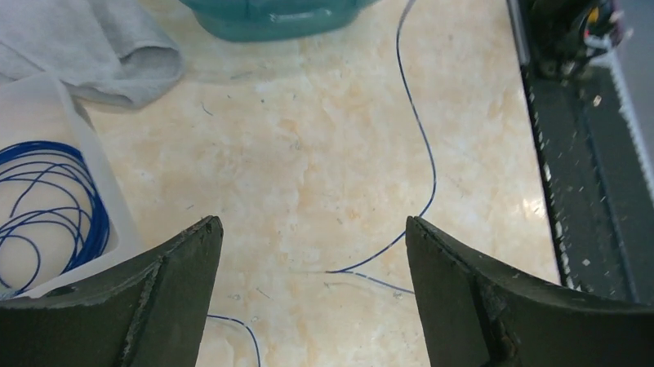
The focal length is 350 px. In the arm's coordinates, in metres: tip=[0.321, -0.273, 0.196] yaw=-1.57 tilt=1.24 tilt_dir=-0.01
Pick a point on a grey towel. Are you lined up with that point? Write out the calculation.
Grey towel: pixel (77, 32)
Where the gripper would land if it went straight down: (305, 275)
Error right in the image ≈ -0.222 m
Error up in the image ≈ 0.218 m
Image right, in the arm's axes = (cos(yaw), sin(yaw)) = (cos(-1.57), sin(-1.57)) = (0.001, -1.000)
Image up, in the arm's axes = (-sin(yaw), cos(yaw)) = (1.000, 0.001)
Move = error right × image right + error up × image up = -0.222 × (0.001, -1.000) + 0.218 × (1.000, 0.001) = (0.218, 0.222) m
Target = tip + move = (0.321, -0.273) + (0.218, 0.222) = (0.539, -0.051) m
Distance to move = √(0.218² + 0.222²) = 0.311 m
Lined up (within 0.02 m)? 0.311 ≥ 0.02, so no
